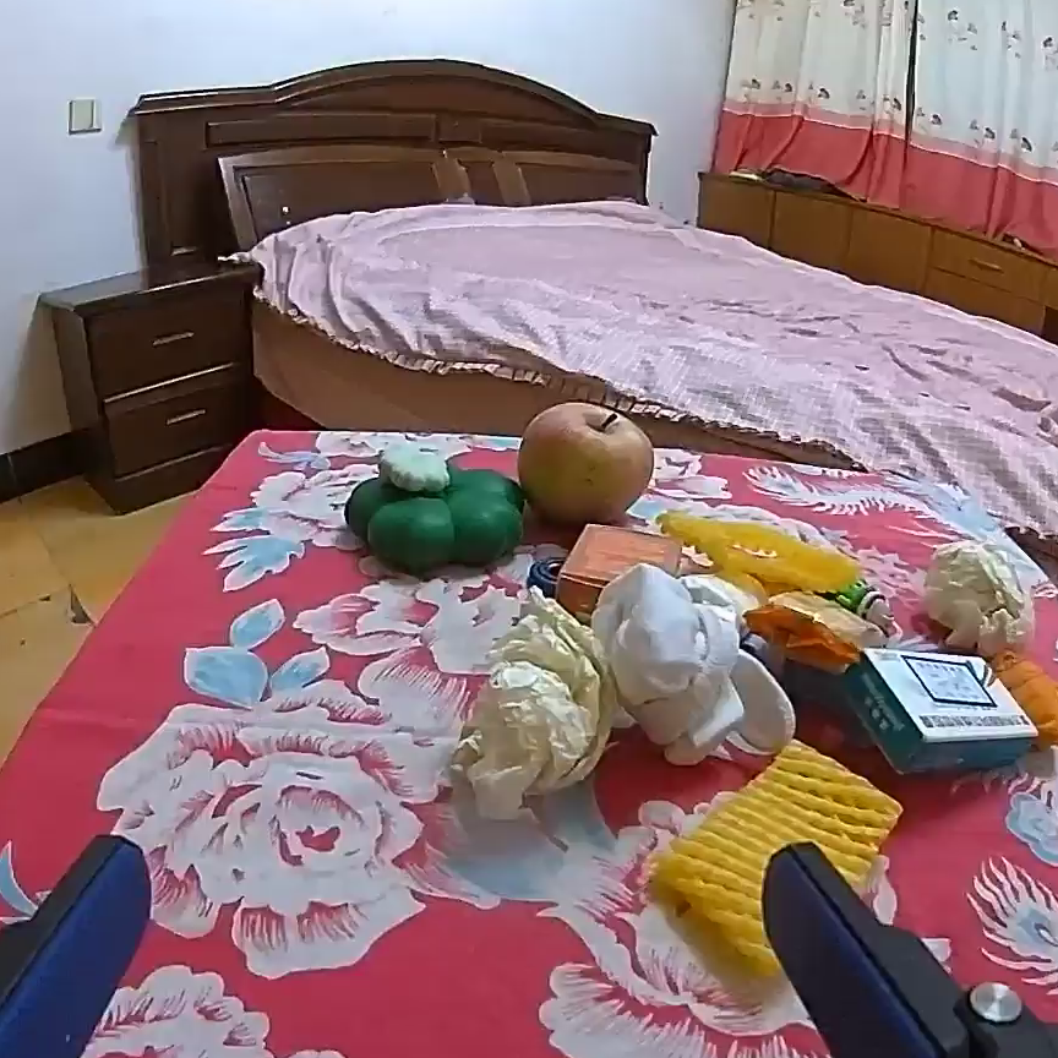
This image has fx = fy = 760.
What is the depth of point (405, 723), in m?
0.289
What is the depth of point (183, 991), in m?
0.193
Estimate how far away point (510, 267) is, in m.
1.527
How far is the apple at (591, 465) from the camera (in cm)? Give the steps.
True size ≈ 7.4 cm
Edges: (518, 457), (653, 473)
Size in the image = √((653 - 518)² + (473 - 457)²) = 136 px
Distance from the camera = focal length × true size / size in the image = 760 × 7.4 / 136 = 41.4 cm
